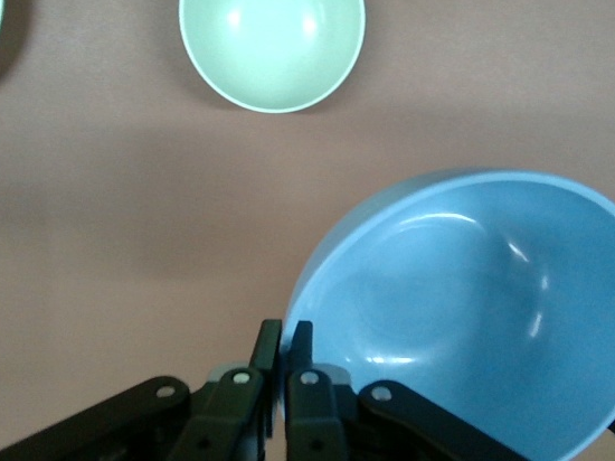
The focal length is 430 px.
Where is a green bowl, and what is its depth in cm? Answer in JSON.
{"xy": [271, 10], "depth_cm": 35.5}
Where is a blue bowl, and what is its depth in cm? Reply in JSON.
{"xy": [497, 292], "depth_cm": 18.8}
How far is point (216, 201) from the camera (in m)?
0.402
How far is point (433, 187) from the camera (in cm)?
12.9
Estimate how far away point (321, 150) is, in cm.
40.2
